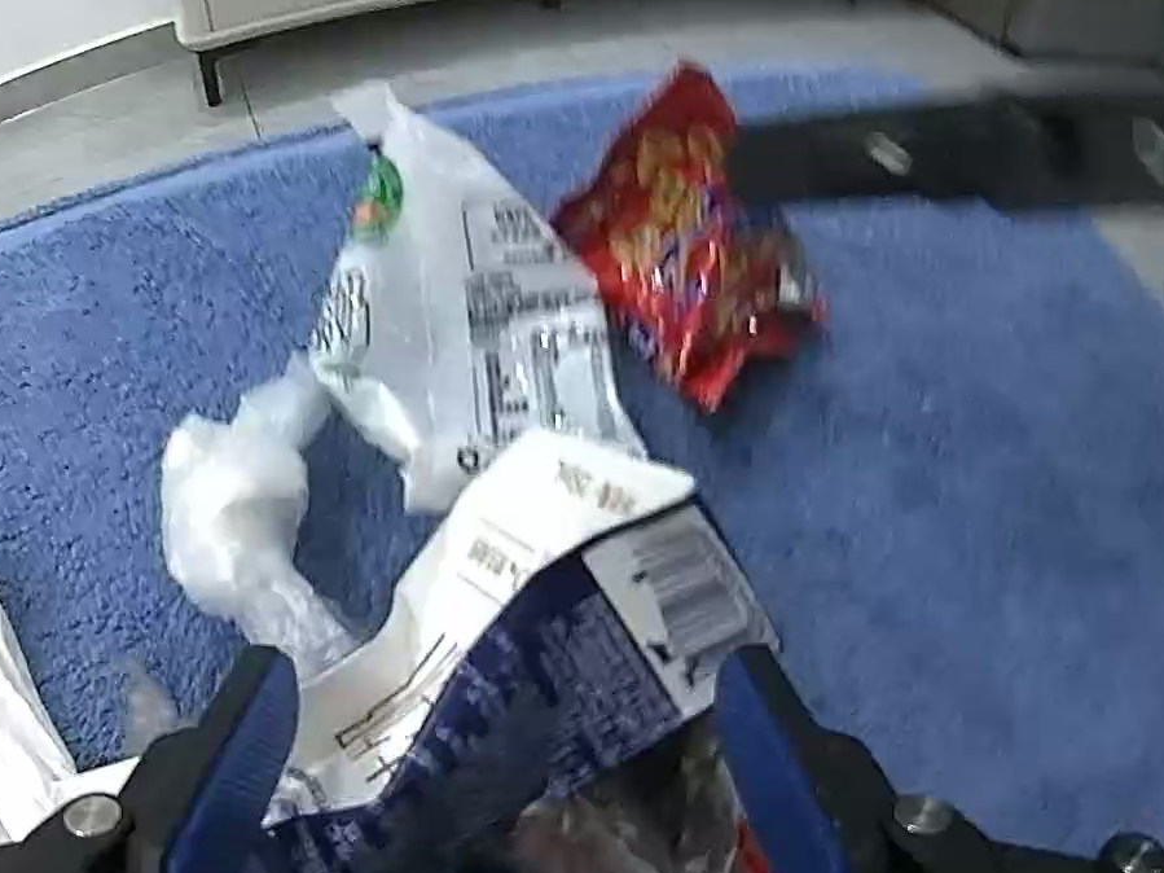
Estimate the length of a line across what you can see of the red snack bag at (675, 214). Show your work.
Physical span ≈ 7.4 cm
Edge pixels: (618, 131), (775, 359)
Span in pixels = √((775 - 618)² + (359 - 131)²) = 277 px
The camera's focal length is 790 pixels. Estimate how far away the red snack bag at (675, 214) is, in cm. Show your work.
Depth = focal length × physical span / span in pixels = 790 × 7.4 / 277 = 21.1 cm
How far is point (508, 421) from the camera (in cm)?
18.8
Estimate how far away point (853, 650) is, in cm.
17.5
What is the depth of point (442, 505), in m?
0.180
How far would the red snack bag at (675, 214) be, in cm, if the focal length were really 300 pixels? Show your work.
Depth = focal length × physical span / span in pixels = 300 × 7.4 / 277 = 8.0 cm
